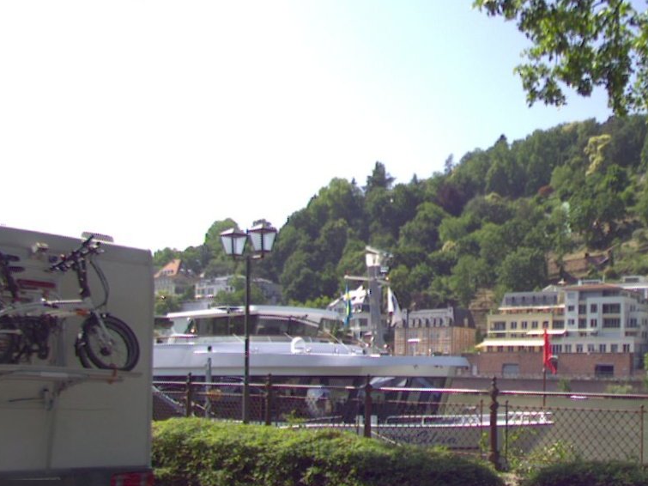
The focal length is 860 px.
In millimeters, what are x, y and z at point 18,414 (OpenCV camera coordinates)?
(-2112, 1176, 6202)

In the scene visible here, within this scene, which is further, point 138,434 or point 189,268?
point 189,268

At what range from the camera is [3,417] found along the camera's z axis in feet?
20.5

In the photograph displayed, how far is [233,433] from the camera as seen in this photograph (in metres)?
9.26

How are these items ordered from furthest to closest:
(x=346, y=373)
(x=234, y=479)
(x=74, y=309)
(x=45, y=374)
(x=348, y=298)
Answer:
(x=348, y=298) → (x=346, y=373) → (x=234, y=479) → (x=74, y=309) → (x=45, y=374)

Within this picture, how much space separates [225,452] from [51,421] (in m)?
2.79

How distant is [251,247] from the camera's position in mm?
15090

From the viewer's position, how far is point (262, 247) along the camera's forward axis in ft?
48.9

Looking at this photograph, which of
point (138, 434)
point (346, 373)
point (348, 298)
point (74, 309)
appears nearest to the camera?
point (74, 309)

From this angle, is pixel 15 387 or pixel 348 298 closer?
pixel 15 387

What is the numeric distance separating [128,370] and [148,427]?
1034 mm

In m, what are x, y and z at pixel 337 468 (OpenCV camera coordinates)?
(0.12, 2.01, 7.75)

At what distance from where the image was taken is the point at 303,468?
8.18 metres

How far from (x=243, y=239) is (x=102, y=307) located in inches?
356

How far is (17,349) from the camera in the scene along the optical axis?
615 cm

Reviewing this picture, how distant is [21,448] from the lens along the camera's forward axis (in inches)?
248

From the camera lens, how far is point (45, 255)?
20.6 feet

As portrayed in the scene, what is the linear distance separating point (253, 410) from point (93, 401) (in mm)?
8914

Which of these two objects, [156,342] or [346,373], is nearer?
[156,342]

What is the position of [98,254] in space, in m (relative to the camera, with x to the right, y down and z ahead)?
(-1.73, 0.11, 6.96)

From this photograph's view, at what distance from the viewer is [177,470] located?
7118mm

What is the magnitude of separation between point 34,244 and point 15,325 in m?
0.76

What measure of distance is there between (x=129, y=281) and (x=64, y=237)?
669mm
